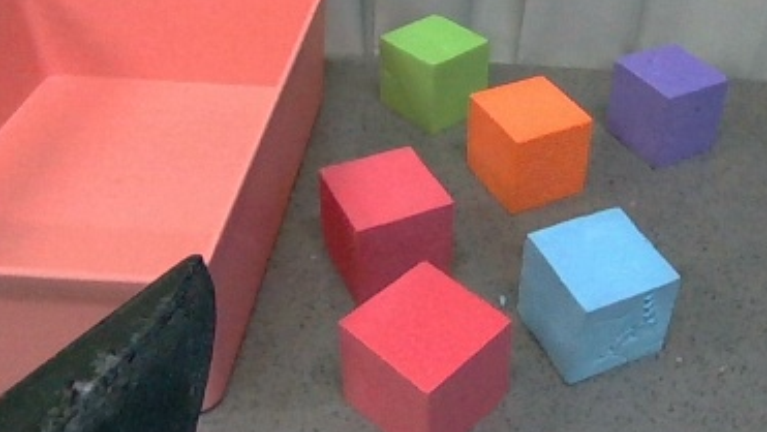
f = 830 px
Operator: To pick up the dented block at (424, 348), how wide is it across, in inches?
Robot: 3.3 inches
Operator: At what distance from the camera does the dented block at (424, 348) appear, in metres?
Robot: 0.375 metres
